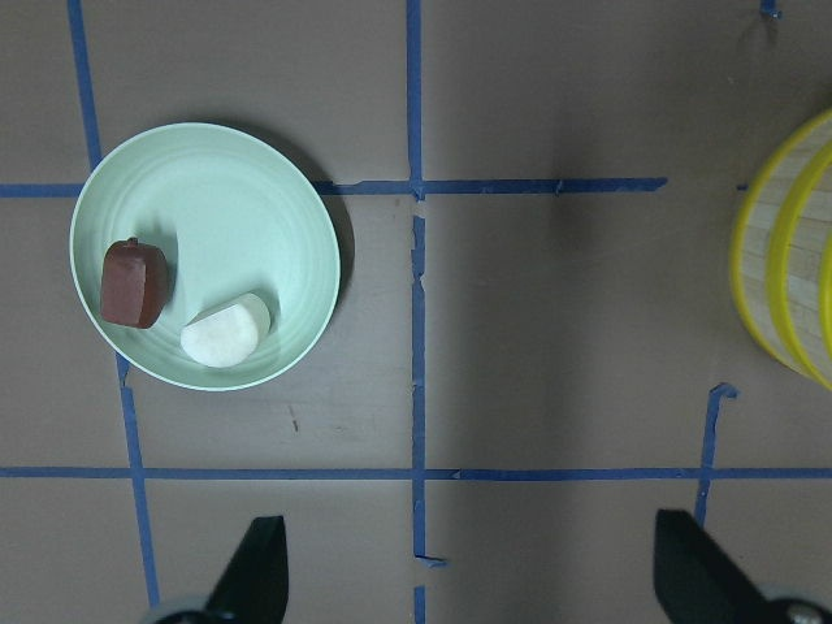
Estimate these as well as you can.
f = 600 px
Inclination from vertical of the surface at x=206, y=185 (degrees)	88
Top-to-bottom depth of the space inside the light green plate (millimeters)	23
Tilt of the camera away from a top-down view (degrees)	15
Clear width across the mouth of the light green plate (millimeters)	188
